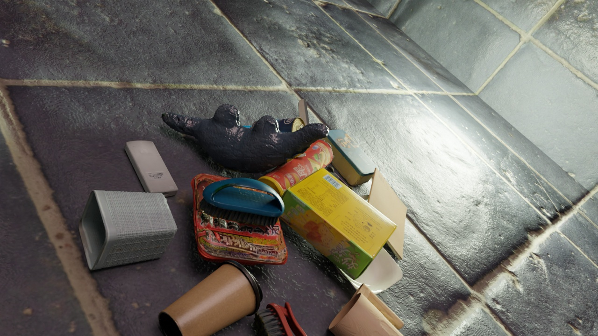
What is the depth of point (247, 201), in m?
0.68
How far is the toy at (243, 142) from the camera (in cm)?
89.5
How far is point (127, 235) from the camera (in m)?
0.60
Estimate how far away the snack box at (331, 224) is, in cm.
87.1
